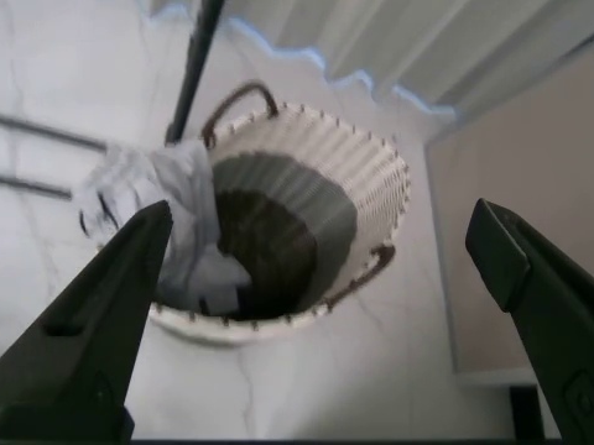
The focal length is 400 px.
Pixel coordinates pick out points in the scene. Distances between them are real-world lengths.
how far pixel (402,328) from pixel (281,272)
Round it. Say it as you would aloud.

Forty-one centimetres.

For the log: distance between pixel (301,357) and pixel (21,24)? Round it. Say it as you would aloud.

One hundred ten centimetres.

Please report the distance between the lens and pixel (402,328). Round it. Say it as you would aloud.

One hundred thirteen centimetres.

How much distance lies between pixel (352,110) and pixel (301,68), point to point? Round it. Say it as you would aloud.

Twenty-two centimetres.

